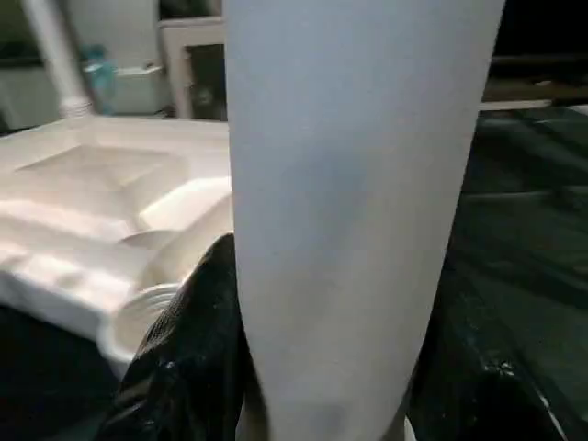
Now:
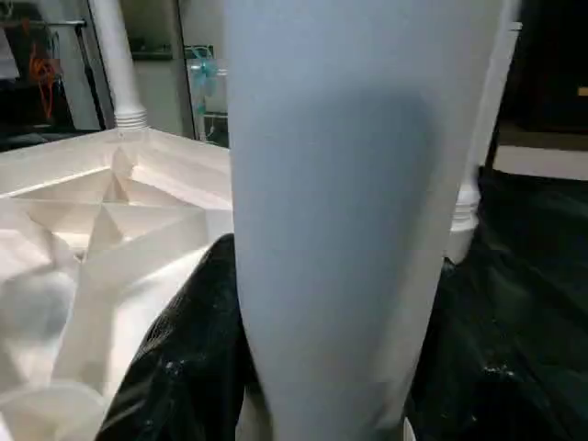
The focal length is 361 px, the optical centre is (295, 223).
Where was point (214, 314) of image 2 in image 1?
on the gripper
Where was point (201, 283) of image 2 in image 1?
on the gripper
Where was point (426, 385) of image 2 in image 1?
on the gripper
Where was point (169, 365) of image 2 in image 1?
on the gripper
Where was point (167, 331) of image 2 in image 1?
on the gripper
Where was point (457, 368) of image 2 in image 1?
on the gripper
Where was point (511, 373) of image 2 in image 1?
on the gripper
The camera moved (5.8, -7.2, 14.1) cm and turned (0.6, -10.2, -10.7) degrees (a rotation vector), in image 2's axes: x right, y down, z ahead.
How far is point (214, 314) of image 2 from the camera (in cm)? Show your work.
In image 1: it moves with the camera, so can't triangulate
Depth by eye ~ 6.1 cm
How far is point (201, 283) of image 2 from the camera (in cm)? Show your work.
In image 1: it moves with the camera, so can't triangulate
Depth by eye ~ 6.8 cm
